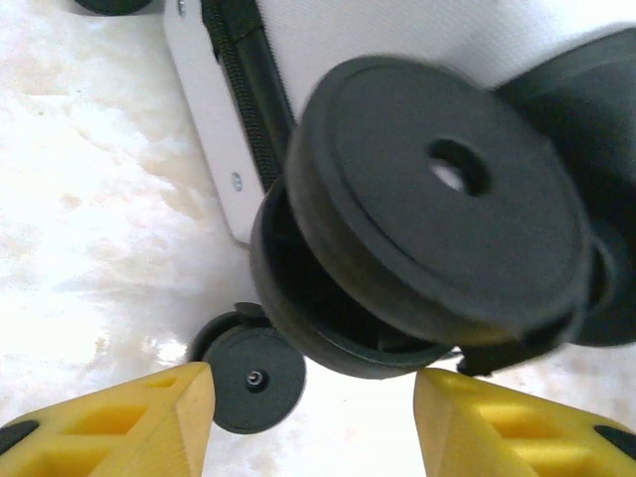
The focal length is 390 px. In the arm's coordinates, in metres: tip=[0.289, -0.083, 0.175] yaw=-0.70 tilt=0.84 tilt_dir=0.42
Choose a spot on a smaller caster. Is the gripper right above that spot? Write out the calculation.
Smaller caster: pixel (252, 383)
Where the gripper would land: (195, 366)
Offset right in the image ~ 0.022 m
Offset up in the image ~ -0.008 m
Image right, in the arm's axes = (cos(yaw), sin(yaw)) = (cos(-0.70), sin(-0.70)) = (0.765, -0.644)
Image up, in the arm's axes = (-sin(yaw), cos(yaw)) = (0.644, 0.765)
Move = offset right * image right + offset up * image up = 0.022 * (0.765, -0.644) + (-0.008) * (0.644, 0.765) = (0.012, -0.020) m
Goal = tip + move = (0.289, -0.083) + (0.012, -0.020) = (0.301, -0.103) m
Distance to move = sqrt(0.012**2 + (-0.020)**2) = 0.023 m
Lined up (within 0.02 m)? 0.023 >= 0.02, so no
